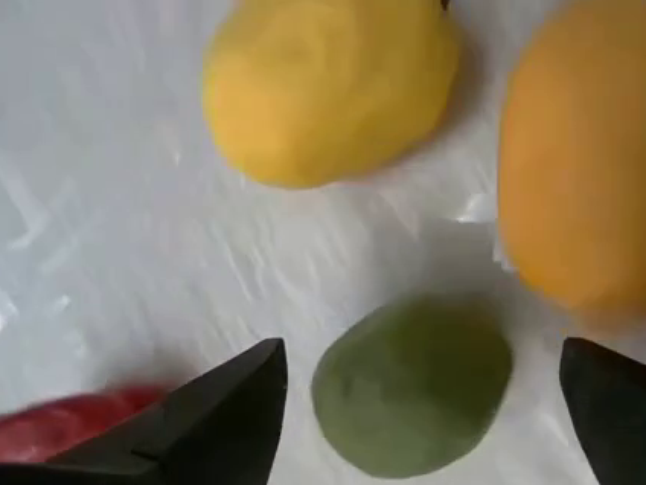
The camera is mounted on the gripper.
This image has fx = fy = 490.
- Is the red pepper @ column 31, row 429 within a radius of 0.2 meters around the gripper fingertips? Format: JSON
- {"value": true}
